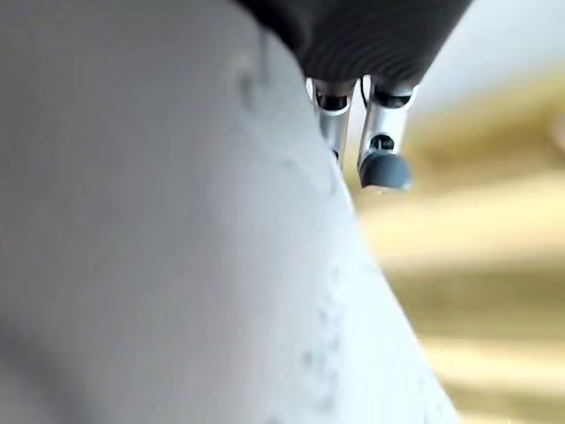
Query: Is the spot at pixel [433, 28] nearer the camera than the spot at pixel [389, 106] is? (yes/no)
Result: Yes.
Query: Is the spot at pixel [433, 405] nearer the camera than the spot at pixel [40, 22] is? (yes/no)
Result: No.
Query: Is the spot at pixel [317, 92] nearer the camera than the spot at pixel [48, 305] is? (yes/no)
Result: No.
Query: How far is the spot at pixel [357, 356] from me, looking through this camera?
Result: ~5.3 centimeters.
